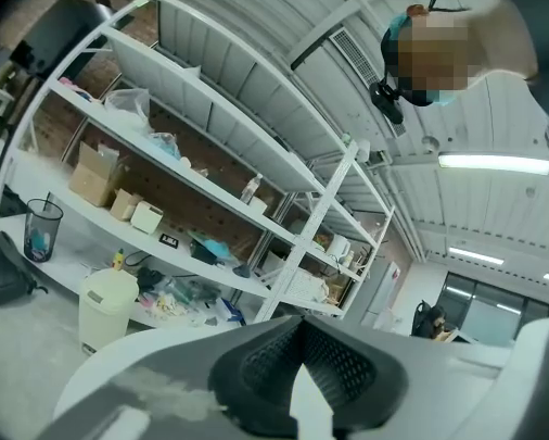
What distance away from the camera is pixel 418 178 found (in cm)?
190.9

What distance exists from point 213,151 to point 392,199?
2.534 metres

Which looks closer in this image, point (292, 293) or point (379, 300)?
point (292, 293)

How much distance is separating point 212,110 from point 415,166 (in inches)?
88.59

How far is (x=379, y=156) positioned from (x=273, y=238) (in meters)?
1.665

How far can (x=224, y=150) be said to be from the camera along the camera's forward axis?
1.383m

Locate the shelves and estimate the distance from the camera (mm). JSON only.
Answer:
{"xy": [294, 267], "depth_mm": 1108}

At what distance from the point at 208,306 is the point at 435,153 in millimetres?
2917

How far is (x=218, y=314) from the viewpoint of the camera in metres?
1.116

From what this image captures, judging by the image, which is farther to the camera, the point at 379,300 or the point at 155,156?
the point at 379,300

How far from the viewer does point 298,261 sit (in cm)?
112.0

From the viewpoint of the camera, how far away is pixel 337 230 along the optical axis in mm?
1881

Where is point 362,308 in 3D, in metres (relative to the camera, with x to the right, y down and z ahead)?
(1.205, 1.221, 1.876)

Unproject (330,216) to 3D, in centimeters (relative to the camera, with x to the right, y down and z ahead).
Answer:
(56.7, -3.7, 160.4)

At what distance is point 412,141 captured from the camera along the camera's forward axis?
1.528 metres

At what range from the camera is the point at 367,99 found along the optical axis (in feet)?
4.199

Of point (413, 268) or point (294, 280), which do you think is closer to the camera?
point (294, 280)

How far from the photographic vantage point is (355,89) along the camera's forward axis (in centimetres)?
122.2
